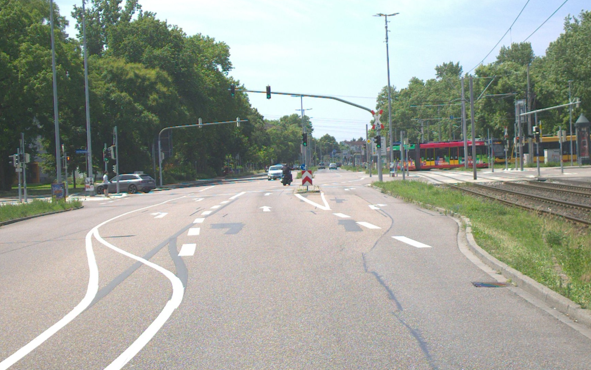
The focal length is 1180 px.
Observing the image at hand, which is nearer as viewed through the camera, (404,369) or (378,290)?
(404,369)

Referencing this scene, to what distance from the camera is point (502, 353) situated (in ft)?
31.2

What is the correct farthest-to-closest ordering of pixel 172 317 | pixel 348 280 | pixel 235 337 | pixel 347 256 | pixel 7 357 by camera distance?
pixel 347 256 → pixel 348 280 → pixel 172 317 → pixel 235 337 → pixel 7 357

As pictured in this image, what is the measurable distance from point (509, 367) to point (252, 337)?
102 inches

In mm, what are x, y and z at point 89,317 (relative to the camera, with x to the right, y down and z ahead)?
(-2136, 1359, 12282)

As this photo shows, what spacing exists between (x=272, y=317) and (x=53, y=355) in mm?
3000

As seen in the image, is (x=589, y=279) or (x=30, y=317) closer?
(x=30, y=317)

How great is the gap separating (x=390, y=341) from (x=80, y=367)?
2722 mm

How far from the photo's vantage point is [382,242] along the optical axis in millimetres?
22273

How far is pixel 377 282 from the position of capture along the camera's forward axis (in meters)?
15.3

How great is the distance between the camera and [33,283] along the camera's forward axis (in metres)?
16.4

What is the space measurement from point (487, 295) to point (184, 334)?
4.28m

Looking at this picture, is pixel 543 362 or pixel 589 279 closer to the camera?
pixel 543 362

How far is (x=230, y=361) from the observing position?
9.23 m

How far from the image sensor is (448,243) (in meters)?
21.5

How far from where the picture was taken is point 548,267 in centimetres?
1554

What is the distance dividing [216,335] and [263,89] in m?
65.6

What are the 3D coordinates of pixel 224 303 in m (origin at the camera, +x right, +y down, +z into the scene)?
(-0.79, 1.30, 13.19)

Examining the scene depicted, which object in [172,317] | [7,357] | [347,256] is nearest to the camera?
[7,357]

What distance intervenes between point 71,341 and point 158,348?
952 millimetres

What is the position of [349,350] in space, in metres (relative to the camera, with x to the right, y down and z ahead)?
(0.44, 1.36, 9.76)

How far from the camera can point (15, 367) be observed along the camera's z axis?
915cm

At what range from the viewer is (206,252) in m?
20.7
